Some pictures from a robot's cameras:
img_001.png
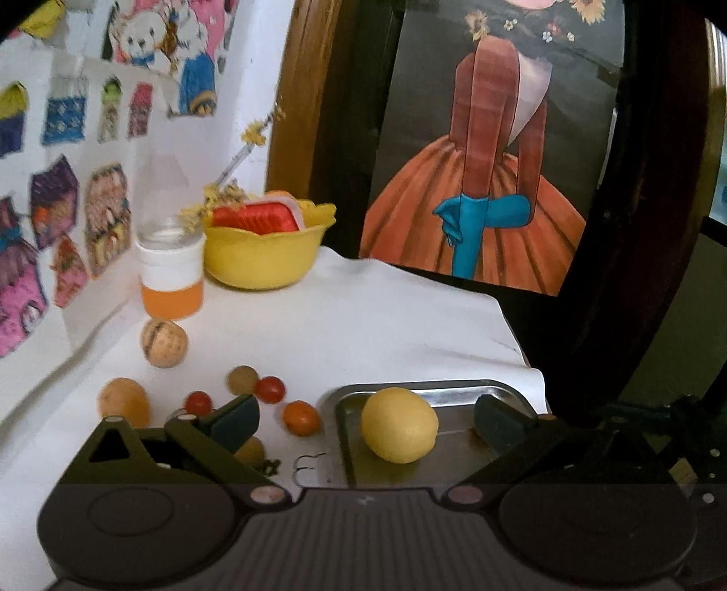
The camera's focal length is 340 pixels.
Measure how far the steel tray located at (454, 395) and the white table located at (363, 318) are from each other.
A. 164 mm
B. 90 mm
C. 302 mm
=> A.
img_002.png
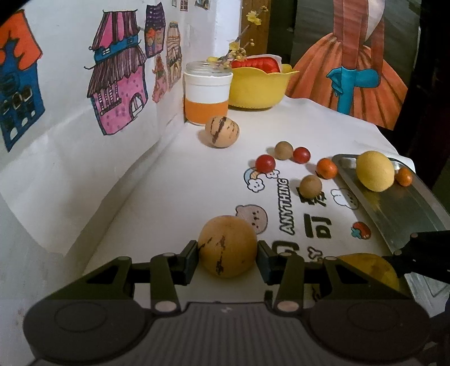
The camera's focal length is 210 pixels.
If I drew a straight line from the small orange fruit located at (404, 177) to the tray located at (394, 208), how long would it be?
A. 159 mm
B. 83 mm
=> B.
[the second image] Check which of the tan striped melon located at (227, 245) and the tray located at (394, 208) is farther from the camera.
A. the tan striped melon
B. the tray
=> B.
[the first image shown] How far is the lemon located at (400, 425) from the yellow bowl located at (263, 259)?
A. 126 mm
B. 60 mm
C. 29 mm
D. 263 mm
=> D.
